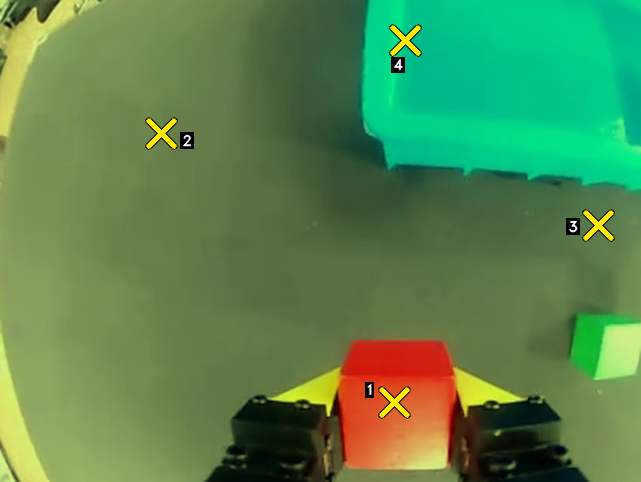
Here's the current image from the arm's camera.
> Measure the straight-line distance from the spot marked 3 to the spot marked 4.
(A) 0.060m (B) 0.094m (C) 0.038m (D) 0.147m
D
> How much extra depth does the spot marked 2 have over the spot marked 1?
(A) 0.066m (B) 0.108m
B
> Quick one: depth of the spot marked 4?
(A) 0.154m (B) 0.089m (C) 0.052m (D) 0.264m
A
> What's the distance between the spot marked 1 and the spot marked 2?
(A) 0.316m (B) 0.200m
B
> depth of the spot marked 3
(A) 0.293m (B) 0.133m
B
